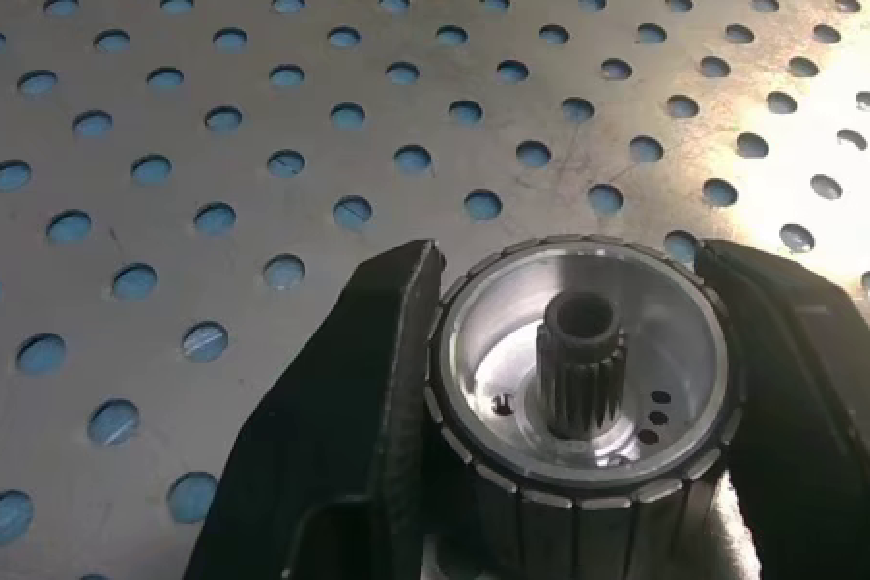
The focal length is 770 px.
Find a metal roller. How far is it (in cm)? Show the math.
Position in the image: (582, 405)
Edge pixels: (524, 242), (655, 556)
Apparent span = √((655 - 524)² + (556 - 242)²) = 340 px
Actual span ≈ 4.3 cm
Depth = focal length × actual span / apparent span = 770 × 4.3 / 340 = 9.7 cm
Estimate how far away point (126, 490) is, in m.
0.10
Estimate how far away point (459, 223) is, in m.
0.13
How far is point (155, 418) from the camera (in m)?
0.10
